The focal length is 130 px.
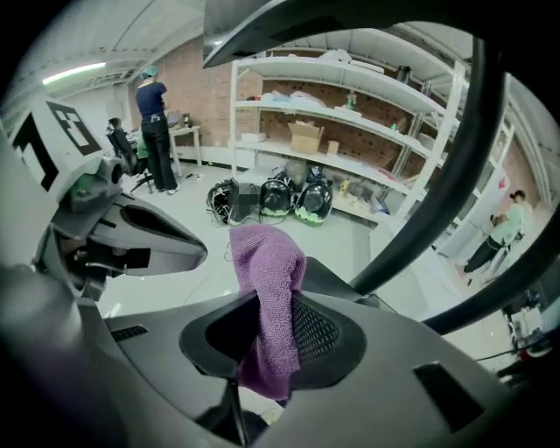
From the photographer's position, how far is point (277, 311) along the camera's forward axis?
8.8 cm

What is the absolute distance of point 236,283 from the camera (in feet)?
2.684

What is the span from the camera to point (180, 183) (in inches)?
68.47

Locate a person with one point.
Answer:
(158,132)

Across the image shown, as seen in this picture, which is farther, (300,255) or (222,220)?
(222,220)

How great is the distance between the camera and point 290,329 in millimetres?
87

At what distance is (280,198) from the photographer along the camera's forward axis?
3.742ft

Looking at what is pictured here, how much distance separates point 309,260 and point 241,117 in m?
2.297

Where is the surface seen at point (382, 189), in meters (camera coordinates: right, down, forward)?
(1.525, -0.534, 1.576)

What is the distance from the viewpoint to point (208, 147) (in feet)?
6.878

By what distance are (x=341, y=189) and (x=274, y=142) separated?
985mm

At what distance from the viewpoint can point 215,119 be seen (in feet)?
5.739

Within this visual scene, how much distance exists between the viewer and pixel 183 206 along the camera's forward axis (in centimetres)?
134.9

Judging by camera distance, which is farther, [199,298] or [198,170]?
[198,170]

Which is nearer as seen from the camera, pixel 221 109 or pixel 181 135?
pixel 221 109

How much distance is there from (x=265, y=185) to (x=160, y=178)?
4.978ft

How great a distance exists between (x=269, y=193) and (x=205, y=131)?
206.4cm

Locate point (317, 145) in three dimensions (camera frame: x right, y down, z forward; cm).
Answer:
(37.2, -74.6, 108.5)
